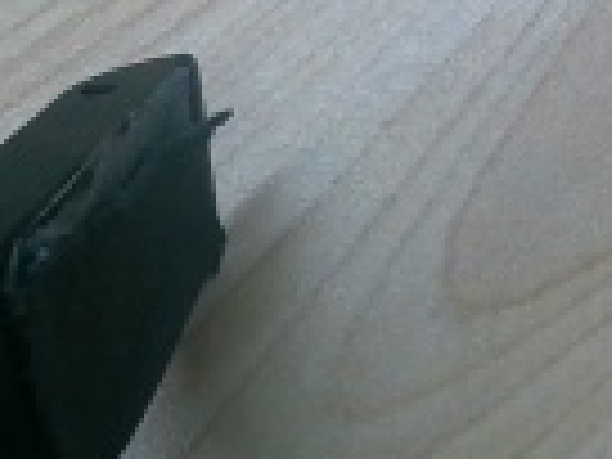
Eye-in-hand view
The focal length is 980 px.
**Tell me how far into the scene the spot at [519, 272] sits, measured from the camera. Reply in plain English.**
The depth is 11.3 cm.

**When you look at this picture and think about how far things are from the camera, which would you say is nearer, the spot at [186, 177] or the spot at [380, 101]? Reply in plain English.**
That's the spot at [186, 177].

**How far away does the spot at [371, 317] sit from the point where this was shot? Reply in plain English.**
That's 11.5 cm.

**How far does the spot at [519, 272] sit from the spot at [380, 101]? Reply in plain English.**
~2.7 cm

